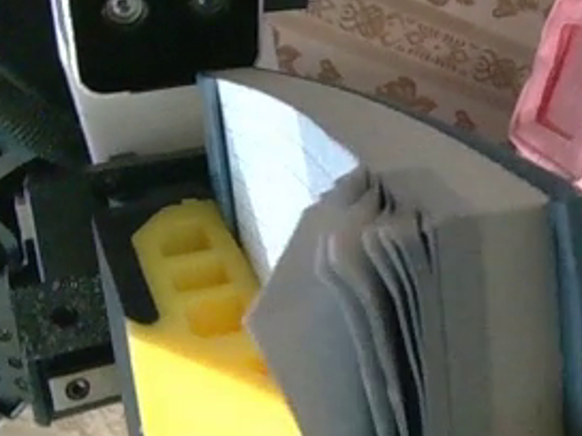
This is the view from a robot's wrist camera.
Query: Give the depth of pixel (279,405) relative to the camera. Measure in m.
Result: 0.145m
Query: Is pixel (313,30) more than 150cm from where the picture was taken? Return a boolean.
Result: false
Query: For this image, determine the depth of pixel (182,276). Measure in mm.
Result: 171mm
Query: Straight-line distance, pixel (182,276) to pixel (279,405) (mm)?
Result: 38mm
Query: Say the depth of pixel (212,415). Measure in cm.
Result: 15.5cm
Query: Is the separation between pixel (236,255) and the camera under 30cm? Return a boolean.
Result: true
